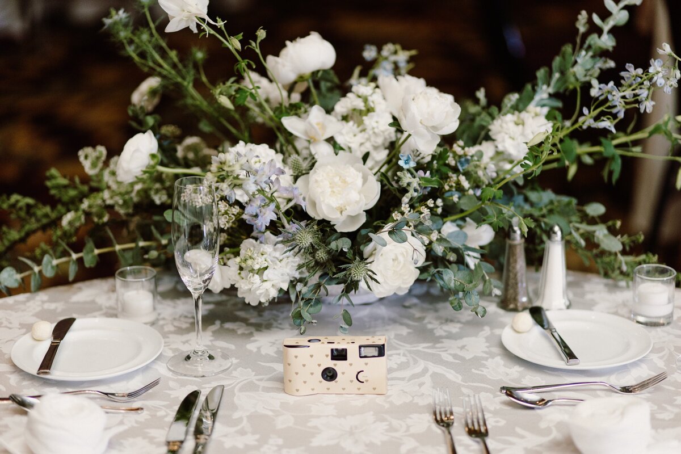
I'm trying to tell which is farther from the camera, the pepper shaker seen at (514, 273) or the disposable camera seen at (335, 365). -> pepper shaker
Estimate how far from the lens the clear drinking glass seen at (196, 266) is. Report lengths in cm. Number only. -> 121.3
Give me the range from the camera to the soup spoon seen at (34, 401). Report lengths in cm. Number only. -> 112.8
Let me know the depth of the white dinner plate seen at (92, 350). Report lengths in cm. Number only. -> 127.3
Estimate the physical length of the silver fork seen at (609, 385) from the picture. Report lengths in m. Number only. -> 0.183
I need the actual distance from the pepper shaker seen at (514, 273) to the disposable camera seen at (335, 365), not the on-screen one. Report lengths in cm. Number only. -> 35.1
